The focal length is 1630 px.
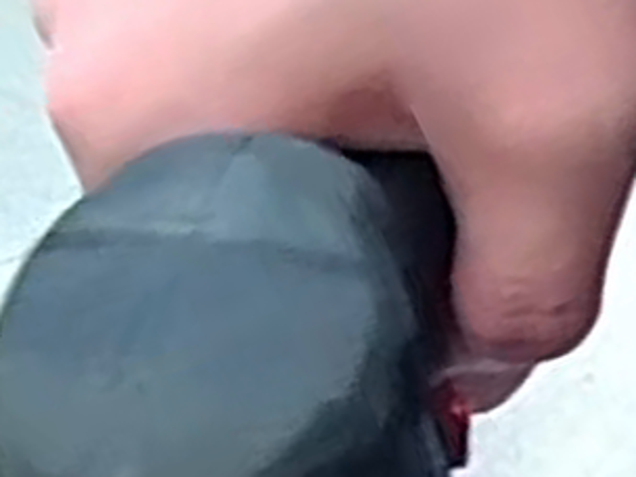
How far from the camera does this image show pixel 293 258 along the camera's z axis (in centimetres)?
17.2

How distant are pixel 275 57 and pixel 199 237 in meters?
0.033

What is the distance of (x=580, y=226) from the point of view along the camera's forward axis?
213mm

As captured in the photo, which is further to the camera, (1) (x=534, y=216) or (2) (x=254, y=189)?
(1) (x=534, y=216)

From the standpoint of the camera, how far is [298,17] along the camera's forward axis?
0.640 feet

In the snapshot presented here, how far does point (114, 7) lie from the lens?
0.206m

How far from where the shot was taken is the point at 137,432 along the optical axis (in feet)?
0.528

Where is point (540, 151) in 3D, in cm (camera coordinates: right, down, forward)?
(2.7, -1.1, 20.2)

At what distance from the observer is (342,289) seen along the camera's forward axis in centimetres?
17.1

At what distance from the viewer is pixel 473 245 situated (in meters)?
0.220

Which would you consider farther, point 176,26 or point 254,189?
point 176,26

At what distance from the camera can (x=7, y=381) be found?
168 mm

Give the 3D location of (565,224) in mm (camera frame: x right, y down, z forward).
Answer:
(32, -2, 212)

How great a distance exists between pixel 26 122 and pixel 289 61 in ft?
1.546

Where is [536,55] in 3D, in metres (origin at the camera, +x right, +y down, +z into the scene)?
(0.026, -0.022, 0.198)

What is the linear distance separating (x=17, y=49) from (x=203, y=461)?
544 mm

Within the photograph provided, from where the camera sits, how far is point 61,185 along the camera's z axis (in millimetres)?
627

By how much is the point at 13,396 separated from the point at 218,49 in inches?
2.10
